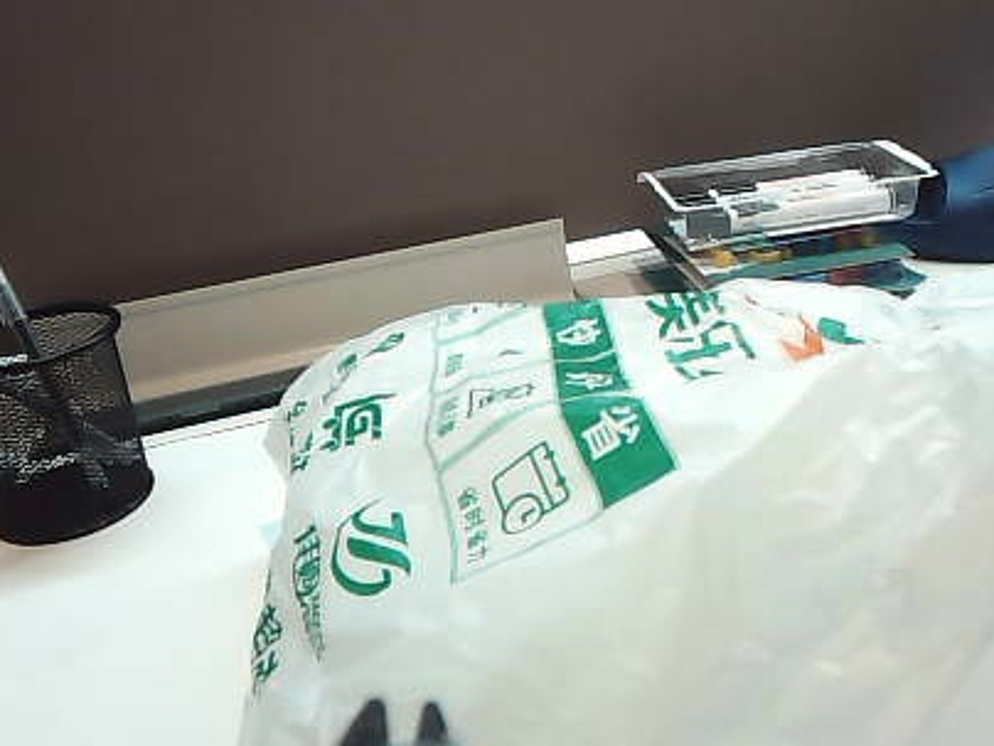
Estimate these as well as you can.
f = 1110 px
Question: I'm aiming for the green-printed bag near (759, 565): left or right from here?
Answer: Right

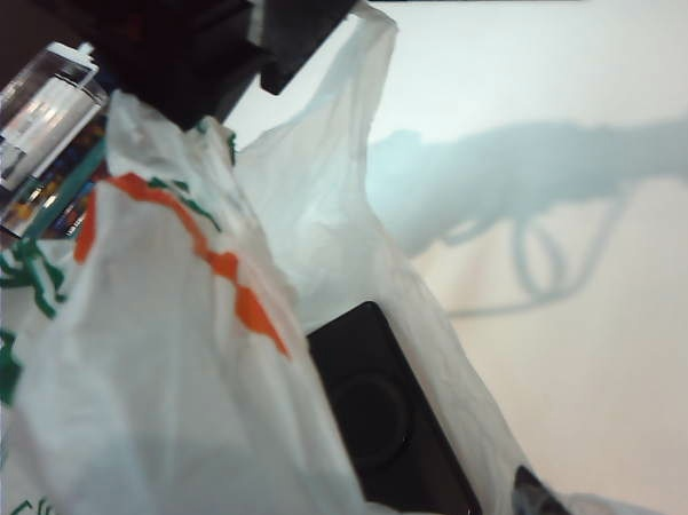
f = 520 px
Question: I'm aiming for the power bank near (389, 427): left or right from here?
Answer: Right

